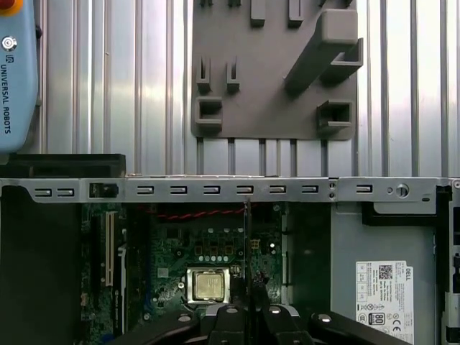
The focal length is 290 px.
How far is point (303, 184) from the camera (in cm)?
19.2
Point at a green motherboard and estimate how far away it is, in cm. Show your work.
Pixel: (154, 261)
Opposite edges: (81, 274), (282, 274)
Apparent size = 282 - 81 = 201 px
Actual size ≈ 24.3 cm
Depth = focal length · actual size / apparent size = 290 · 24.3 / 201 = 35.1 cm
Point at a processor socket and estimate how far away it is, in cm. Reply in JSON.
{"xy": [208, 283], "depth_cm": 34.0}
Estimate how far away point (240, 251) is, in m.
0.345
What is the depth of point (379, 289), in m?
0.207
